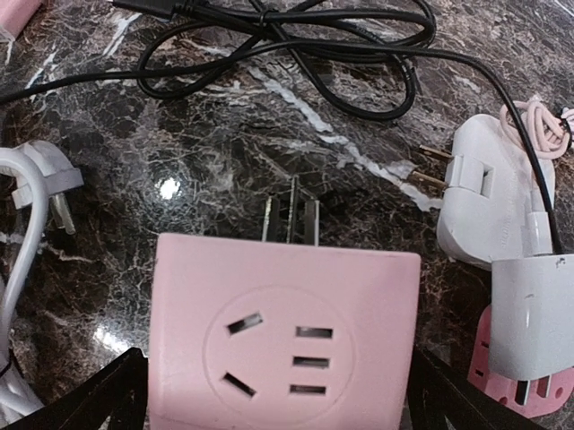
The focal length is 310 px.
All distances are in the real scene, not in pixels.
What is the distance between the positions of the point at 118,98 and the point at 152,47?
0.112 ft

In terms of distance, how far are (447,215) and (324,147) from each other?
5.8 centimetres

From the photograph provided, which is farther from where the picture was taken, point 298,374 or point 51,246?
point 51,246

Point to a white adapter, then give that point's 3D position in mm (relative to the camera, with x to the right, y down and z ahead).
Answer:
(490, 202), at (86, -5, 104)

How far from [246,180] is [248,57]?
0.06 m

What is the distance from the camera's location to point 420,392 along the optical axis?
0.09 meters

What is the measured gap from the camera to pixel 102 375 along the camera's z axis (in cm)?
6.6

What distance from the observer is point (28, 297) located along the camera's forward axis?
120 mm

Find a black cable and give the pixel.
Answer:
(296, 44)

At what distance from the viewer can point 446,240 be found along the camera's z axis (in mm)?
110

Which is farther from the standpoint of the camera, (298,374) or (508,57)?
(508,57)

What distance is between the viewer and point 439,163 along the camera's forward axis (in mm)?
124

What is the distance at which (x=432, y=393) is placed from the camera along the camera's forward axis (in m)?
0.08

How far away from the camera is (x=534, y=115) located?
0.289 ft

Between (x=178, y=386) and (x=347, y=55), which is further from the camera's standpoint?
(x=347, y=55)

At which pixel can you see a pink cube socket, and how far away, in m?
(286, 331), 0.058 m

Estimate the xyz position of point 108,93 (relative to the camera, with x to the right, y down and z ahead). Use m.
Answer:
(-0.090, -0.065, 0.137)

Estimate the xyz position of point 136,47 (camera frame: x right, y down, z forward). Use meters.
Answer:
(-0.079, -0.094, 0.142)

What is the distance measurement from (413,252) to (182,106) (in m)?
0.12

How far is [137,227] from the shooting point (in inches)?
4.88
